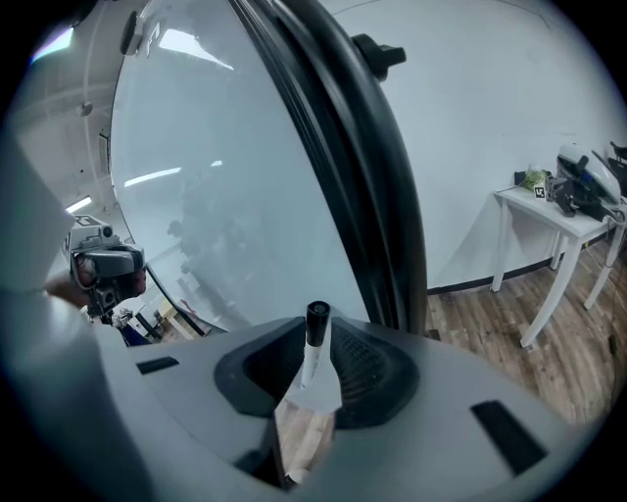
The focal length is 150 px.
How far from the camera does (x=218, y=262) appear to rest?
0.152 meters

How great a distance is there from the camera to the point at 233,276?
0.506 ft

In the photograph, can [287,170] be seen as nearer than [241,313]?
Yes

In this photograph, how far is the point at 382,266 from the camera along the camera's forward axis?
76 mm

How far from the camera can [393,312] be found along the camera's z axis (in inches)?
3.48

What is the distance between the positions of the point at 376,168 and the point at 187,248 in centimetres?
24.1

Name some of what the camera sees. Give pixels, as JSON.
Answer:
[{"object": "marker", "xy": [312, 354]}]

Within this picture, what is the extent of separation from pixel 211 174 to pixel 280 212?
2.78 inches

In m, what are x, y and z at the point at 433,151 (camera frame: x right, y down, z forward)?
(0.643, -0.527, 0.593)

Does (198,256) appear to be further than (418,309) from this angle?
Yes

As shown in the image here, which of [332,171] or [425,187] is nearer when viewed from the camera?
[332,171]

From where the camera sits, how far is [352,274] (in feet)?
0.311

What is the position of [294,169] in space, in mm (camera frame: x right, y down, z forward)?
(-12, -43, 75)

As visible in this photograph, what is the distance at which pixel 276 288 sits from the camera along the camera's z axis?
0.133 m

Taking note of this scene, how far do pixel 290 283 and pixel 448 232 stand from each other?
42.83 inches

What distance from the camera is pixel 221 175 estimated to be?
0.093 metres

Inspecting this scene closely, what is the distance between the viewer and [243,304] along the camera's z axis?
18.3 cm

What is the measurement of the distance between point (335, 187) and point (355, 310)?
9.3cm
